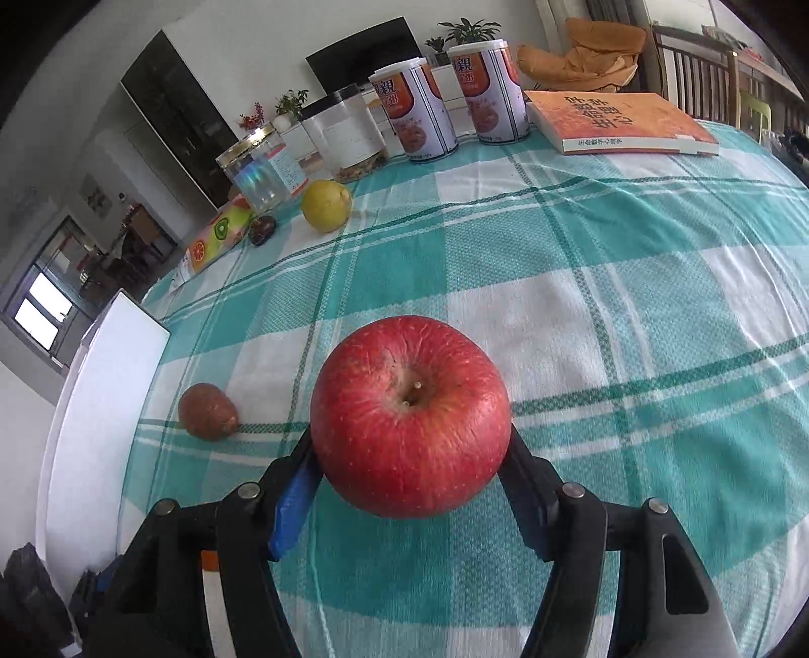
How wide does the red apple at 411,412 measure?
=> 6.0 centimetres
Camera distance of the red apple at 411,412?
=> 8.2 centimetres
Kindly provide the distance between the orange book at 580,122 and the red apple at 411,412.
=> 31.8 centimetres
